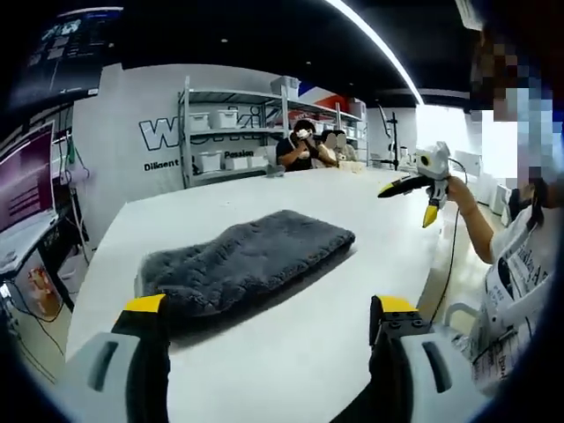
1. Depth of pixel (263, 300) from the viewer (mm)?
Depth: 227 millimeters.
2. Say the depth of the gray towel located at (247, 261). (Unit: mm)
It's roughly 264 millimeters from the lens.
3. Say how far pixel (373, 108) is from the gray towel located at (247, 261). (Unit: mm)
They're about 6320 millimeters apart.
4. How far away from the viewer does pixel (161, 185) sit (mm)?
Its depth is about 2256 millimeters.
